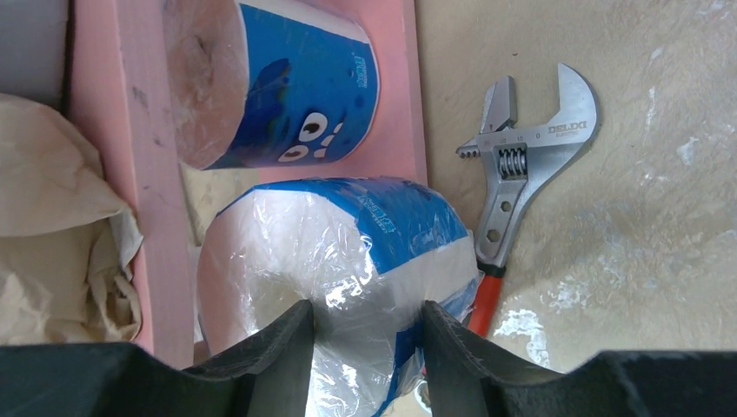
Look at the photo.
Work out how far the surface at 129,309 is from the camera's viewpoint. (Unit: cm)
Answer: 13.3 cm
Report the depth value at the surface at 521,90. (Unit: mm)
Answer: 229 mm
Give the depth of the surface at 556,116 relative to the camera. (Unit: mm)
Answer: 205 mm
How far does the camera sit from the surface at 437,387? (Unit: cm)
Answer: 11.6 cm
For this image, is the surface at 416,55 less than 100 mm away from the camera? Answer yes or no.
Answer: no
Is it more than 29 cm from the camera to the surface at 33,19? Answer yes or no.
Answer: no
